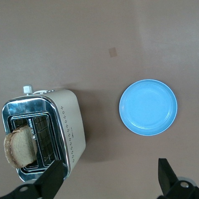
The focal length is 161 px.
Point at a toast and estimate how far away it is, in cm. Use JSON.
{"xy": [19, 146], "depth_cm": 39.7}
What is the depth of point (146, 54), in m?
0.55
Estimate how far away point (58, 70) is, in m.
0.57
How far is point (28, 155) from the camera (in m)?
0.42
